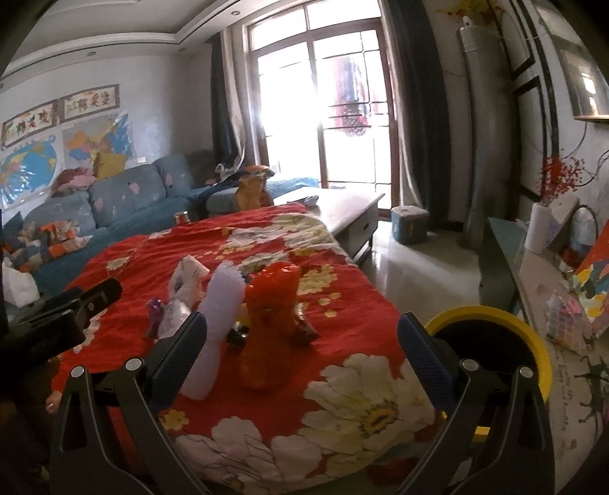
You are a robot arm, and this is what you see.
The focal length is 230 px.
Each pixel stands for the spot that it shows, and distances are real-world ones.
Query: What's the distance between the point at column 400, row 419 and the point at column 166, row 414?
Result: 24cm
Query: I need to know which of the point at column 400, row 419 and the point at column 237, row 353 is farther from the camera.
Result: the point at column 237, row 353
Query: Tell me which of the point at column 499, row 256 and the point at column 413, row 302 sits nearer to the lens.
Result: the point at column 499, row 256
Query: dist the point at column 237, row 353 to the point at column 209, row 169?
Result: 302cm
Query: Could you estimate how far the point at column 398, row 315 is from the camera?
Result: 29cm
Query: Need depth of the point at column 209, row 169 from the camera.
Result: 279cm
